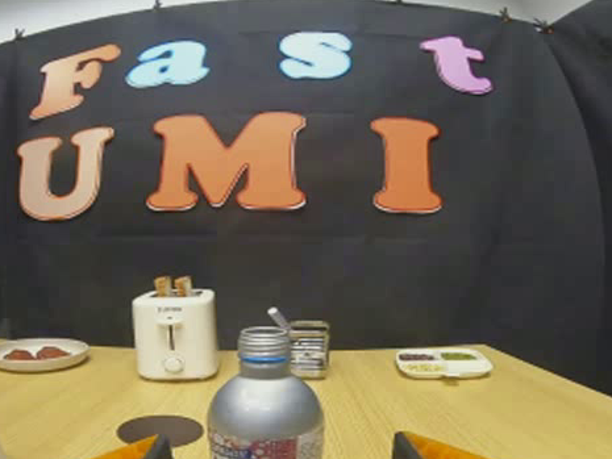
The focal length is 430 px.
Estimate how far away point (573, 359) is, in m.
0.816
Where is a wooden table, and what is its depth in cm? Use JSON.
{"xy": [577, 420], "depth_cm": 39.8}
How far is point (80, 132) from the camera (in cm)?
92.9
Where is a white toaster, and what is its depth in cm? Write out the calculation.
Location: (175, 334)
Edge pixels: (135, 338), (215, 332)
Apparent size = sqrt((215 - 135)**2 + (338 - 332)**2) = 80 px
Actual size ~ 13.3 cm
Depth = focal length * actual size / apparent size = 430 * 13.3 / 80 = 71.5 cm
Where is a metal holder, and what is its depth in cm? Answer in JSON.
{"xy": [309, 346], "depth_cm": 71.4}
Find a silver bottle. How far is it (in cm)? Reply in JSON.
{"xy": [265, 455], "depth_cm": 21.5}
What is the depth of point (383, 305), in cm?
89.3
